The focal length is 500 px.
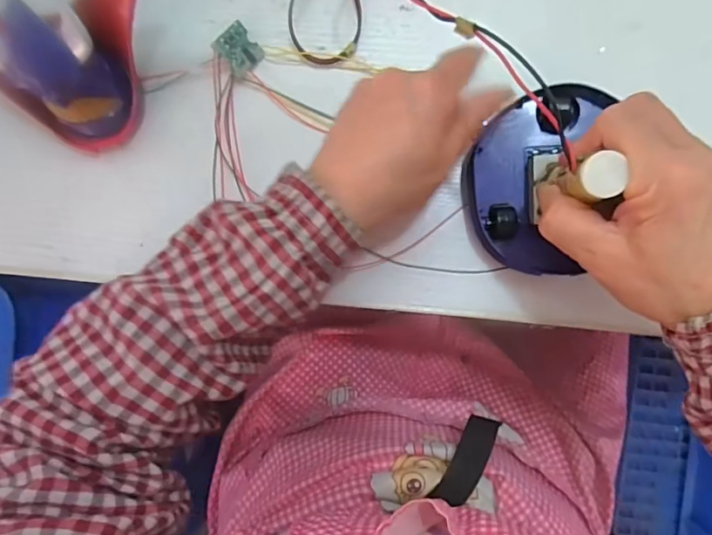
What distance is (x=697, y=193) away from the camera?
0.211 metres

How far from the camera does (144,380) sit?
0.783ft

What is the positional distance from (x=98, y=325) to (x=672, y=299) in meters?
0.274

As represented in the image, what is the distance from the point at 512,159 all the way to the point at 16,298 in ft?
1.161

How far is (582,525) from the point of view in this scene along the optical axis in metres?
0.408

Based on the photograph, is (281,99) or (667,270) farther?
(281,99)

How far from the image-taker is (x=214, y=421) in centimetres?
28.6

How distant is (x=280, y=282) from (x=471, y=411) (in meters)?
0.290

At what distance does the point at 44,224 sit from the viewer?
1.110ft

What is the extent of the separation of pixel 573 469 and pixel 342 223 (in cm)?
35.8

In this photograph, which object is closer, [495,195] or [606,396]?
[495,195]

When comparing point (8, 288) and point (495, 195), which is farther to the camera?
point (8, 288)

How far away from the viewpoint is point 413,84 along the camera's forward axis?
0.848ft

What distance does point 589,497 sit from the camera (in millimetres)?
449

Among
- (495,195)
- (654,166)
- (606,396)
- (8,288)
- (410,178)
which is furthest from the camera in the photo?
(606,396)

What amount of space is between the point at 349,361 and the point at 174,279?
259 mm

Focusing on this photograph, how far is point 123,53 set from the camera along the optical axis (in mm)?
297

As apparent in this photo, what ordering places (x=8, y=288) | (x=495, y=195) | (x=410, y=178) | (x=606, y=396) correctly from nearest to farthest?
(x=410, y=178), (x=495, y=195), (x=8, y=288), (x=606, y=396)

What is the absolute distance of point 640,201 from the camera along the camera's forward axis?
21.9 centimetres

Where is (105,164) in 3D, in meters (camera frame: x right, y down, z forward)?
(-0.163, -0.066, 0.333)

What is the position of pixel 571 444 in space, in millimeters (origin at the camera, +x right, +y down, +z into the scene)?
(203, 168, 460)

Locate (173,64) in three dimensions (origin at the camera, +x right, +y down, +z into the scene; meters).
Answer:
(-0.118, -0.130, 0.332)
